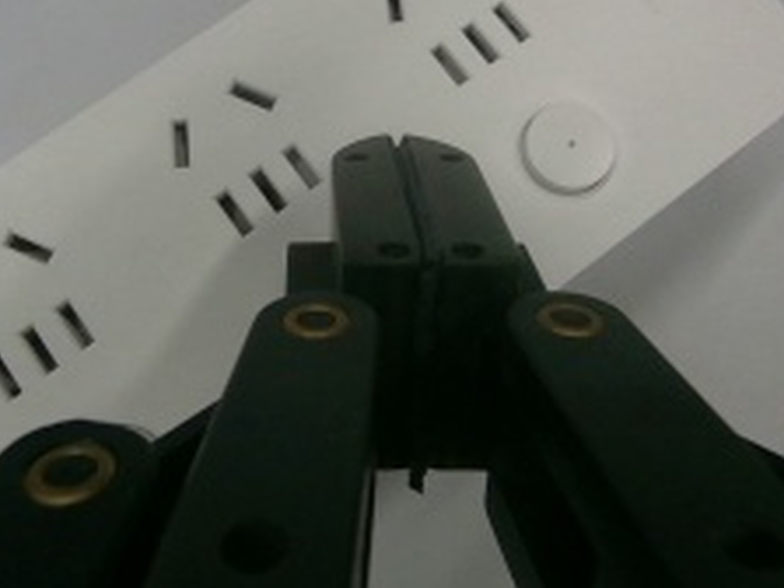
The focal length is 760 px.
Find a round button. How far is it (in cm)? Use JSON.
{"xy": [568, 131], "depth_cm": 11.8}
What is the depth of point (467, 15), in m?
0.124
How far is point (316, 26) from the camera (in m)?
0.123
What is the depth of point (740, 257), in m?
0.147
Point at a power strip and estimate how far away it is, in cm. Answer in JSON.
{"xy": [540, 22], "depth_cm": 12.4}
